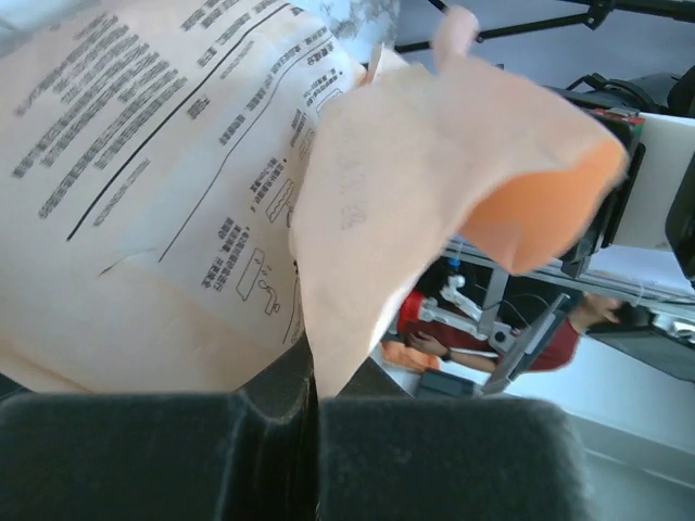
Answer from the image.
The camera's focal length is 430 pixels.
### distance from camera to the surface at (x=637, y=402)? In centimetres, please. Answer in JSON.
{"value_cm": 253.6}

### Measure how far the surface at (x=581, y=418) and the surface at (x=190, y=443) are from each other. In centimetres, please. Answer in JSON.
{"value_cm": 308.0}

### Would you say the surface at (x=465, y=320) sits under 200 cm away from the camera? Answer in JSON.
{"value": true}

